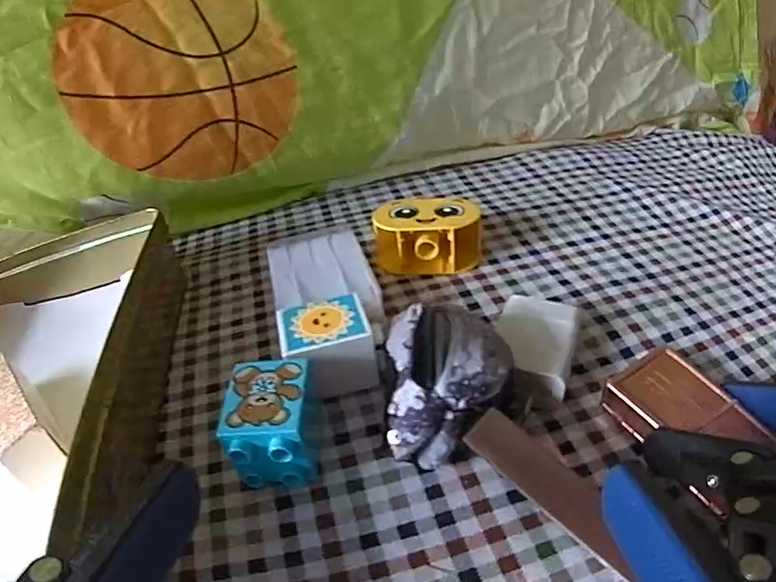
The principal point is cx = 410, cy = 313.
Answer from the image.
Prompt: Could you estimate the x, y, z coordinates of the soap-like bar relative to the camera? I'd like them in millimetres, and the axes are x right, y down, z forward.
Response: (61, 3, 203)

Prompt: How many millimetres is the pouch from the camera along each axis? The axes are x right, y down, z forward; give signed x, y, z.
Response: (16, 19, 160)

